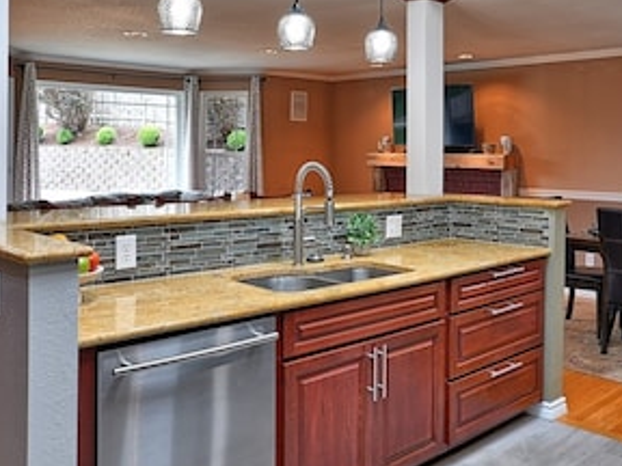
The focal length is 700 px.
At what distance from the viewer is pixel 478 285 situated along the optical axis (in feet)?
10.1

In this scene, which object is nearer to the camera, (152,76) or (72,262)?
(72,262)

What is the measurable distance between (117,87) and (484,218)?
5.34m

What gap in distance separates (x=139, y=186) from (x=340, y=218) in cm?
538

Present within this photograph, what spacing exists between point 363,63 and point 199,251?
5072 millimetres

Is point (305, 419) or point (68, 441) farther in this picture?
point (305, 419)

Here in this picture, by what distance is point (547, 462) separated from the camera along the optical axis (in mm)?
3050

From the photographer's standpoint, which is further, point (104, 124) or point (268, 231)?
point (104, 124)

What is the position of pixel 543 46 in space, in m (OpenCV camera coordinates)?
(2.09, -1.68, 5.97)

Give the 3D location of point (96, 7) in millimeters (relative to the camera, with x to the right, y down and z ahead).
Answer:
(-1378, -1468, 4525)

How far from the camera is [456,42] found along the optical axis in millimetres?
5795

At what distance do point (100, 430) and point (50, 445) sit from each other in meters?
0.14

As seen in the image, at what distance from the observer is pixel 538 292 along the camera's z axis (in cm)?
345

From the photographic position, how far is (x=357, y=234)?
10.6 feet

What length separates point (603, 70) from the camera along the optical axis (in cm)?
615

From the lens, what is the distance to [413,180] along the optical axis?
158 inches

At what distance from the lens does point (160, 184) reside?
8.46 m

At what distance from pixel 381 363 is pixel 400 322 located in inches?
6.9

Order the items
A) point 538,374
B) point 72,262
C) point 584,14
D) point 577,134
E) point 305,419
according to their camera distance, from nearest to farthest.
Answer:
point 72,262 < point 305,419 < point 538,374 < point 584,14 < point 577,134

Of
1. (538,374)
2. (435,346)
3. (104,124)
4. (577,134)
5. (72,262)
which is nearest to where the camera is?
(72,262)

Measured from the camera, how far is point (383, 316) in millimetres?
2659

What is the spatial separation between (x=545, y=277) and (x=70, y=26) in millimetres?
3962

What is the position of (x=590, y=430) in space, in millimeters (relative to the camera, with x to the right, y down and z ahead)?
(1353, 943, 3370)
